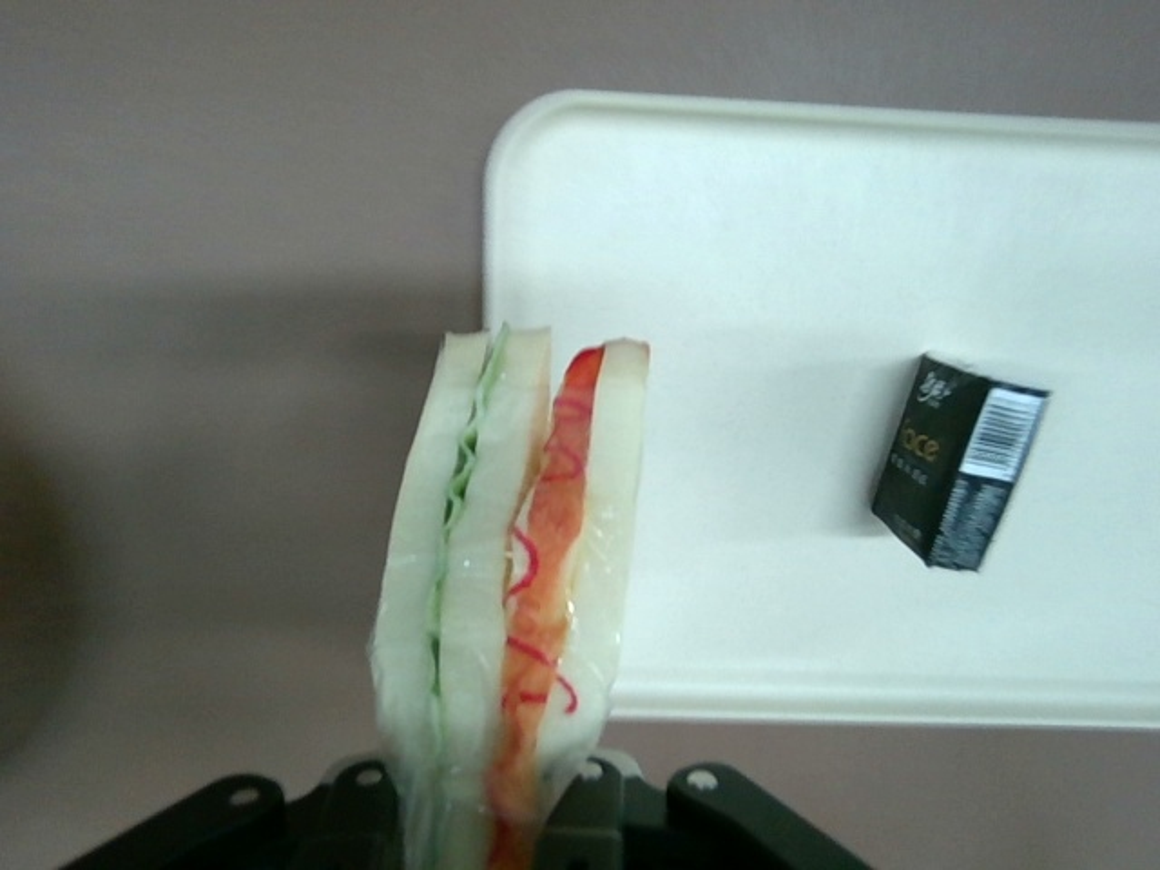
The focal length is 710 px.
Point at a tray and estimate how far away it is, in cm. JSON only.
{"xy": [791, 249], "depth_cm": 28.4}
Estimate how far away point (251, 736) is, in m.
0.344
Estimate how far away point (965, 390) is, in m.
0.261
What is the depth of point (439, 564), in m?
0.134
